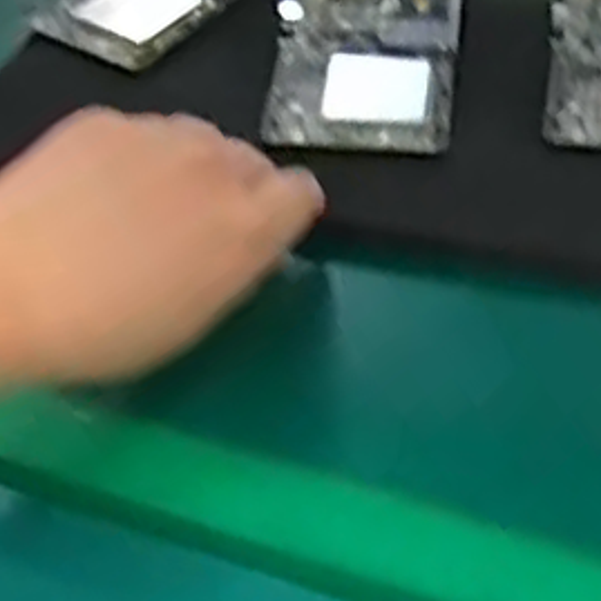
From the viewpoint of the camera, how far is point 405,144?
0.49m

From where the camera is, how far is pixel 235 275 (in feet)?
1.31

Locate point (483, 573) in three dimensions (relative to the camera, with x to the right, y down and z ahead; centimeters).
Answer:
(5.3, 7.8, 37.3)

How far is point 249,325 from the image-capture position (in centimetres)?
45.8

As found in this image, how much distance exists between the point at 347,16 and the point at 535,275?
0.511ft

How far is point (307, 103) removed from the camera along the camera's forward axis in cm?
51.0

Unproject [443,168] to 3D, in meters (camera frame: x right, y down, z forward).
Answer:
(0.054, -0.050, 0.487)

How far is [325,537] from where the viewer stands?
38.5 centimetres

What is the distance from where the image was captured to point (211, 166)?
40.0cm

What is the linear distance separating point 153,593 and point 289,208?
12.3 cm

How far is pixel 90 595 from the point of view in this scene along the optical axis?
1.276 feet

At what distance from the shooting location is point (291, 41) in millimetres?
537

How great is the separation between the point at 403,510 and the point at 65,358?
0.352 feet

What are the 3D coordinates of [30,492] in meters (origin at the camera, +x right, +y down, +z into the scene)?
(-0.082, 0.058, 0.411)

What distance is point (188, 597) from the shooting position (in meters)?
0.38
